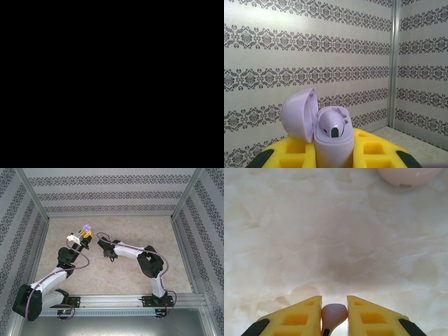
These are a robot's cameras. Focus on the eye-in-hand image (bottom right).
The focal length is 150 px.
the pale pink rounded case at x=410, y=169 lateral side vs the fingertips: right
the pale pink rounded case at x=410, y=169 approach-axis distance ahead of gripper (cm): 3.9
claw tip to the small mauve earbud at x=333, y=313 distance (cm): 0.8
